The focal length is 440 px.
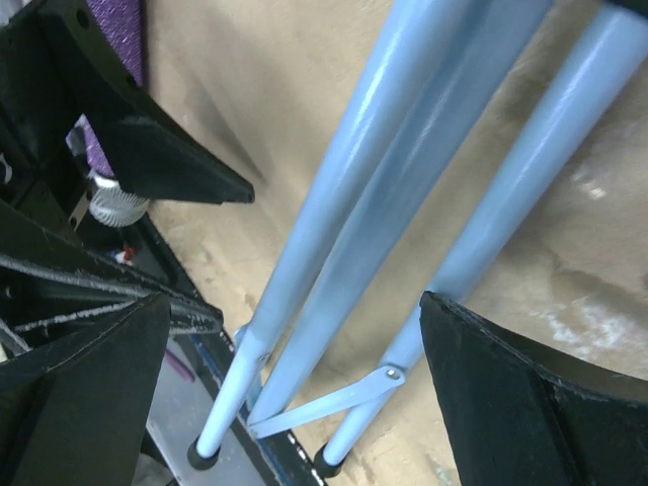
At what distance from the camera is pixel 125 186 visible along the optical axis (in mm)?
234

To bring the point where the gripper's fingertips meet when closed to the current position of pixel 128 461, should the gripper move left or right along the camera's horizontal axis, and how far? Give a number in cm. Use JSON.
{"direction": "left", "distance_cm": 4.0}

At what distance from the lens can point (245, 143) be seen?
24.4cm

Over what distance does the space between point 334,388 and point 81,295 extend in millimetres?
167

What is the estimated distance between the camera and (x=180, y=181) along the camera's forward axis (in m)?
0.225

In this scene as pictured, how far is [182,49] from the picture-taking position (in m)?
0.254

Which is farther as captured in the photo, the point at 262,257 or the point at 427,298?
the point at 262,257

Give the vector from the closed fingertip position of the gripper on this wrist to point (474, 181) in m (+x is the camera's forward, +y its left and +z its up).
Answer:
(0.008, -0.063, 0.049)

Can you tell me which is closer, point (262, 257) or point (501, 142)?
point (501, 142)

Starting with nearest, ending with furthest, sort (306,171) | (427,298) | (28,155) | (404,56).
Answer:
(404,56), (427,298), (28,155), (306,171)

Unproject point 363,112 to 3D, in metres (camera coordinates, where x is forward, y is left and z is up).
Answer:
(0.106, -0.009, 0.031)

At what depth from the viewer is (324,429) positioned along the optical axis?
0.306m

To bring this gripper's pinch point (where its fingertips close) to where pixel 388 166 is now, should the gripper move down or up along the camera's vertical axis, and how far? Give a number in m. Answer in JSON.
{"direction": "up", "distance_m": 0.050}

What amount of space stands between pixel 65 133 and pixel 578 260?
0.212 m

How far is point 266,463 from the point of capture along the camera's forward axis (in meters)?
0.401

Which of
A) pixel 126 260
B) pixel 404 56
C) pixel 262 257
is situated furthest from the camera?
pixel 126 260

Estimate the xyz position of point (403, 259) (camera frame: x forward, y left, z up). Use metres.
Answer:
(0.193, -0.034, -0.007)

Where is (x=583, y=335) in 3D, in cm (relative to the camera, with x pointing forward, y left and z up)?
(14.9, -8.5, -3.1)

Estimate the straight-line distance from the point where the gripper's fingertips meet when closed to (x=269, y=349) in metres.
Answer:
0.027

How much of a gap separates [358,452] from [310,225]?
0.213 m

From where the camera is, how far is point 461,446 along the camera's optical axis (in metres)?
0.113

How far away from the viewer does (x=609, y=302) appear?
0.139 m

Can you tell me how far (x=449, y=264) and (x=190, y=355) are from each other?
1.204 ft

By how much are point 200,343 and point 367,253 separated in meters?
0.307

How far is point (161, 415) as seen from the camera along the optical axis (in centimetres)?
51.2

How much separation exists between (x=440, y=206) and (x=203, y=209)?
0.194m

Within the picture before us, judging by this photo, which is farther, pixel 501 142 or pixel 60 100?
pixel 60 100
